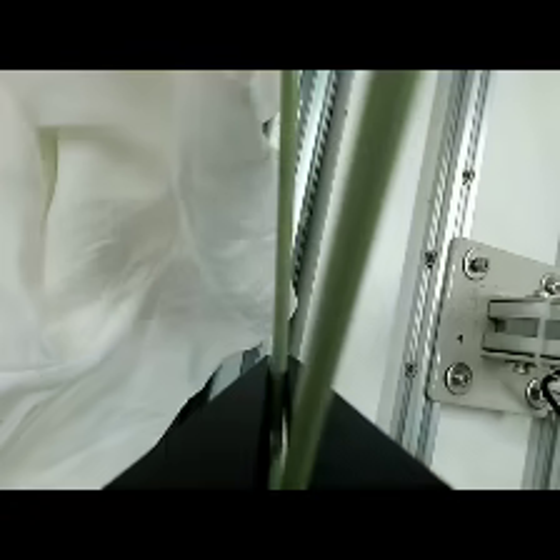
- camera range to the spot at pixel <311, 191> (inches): 13.6
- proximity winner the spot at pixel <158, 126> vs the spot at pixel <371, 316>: spot at pixel <158, 126>
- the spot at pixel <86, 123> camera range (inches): 10.8
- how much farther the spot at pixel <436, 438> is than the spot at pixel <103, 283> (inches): 3.9
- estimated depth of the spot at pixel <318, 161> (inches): 13.6
